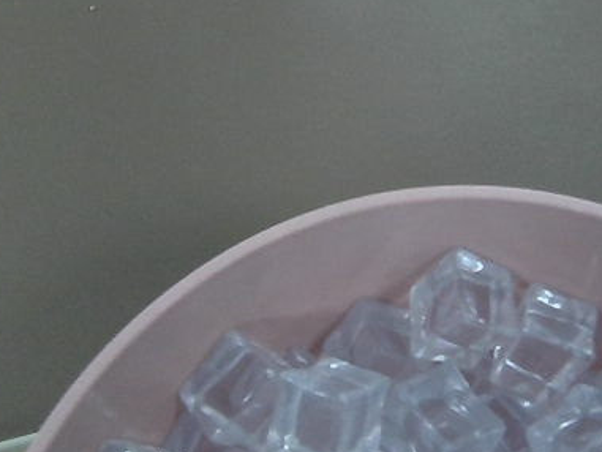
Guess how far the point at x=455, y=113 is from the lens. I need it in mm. 294 millimeters.
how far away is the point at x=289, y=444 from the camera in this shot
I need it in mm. 181 millimeters.
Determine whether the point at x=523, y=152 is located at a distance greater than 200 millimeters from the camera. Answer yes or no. Yes.
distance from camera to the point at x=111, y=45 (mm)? 319 millimeters.
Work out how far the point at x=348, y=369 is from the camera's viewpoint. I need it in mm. 188 millimeters.
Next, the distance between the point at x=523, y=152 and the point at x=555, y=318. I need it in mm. 113 millimeters.
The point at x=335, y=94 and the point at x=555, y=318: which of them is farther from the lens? The point at x=335, y=94.
